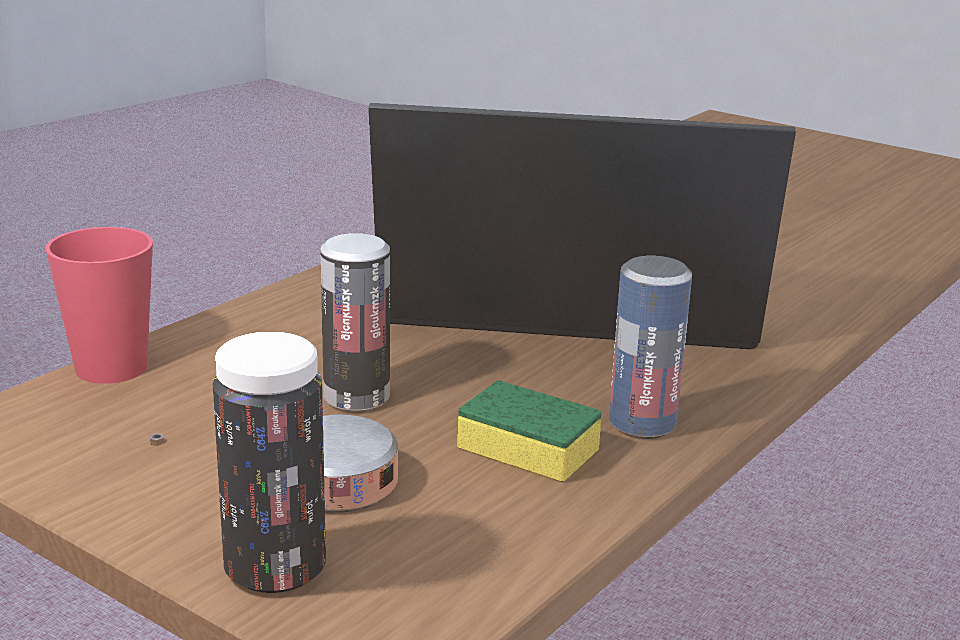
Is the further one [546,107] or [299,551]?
[546,107]

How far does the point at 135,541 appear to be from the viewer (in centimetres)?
84.7

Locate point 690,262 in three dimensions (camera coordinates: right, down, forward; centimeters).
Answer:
(18.0, -4.9, 110.2)

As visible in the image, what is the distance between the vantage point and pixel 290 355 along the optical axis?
2.484ft

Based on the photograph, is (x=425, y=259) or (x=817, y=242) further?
(x=817, y=242)

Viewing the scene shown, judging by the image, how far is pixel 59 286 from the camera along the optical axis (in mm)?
1019

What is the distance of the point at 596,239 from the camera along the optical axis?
109.9 cm

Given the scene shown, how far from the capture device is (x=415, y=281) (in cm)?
114.6

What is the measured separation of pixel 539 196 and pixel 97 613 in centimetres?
109.0

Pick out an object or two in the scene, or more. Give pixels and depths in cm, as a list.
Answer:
- sponge [529,430]: 93.0 cm
- cup [104,299]: 101.4 cm

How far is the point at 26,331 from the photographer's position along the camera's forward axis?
8.830 feet

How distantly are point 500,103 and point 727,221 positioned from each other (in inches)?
120.16

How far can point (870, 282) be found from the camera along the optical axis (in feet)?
4.290

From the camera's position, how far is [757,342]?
1.144 metres

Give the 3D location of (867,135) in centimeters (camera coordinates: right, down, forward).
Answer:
(98.5, -46.9, 327.9)

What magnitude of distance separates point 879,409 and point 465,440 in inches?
67.33

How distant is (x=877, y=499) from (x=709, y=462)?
1.329 metres

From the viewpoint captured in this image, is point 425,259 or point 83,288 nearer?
point 83,288
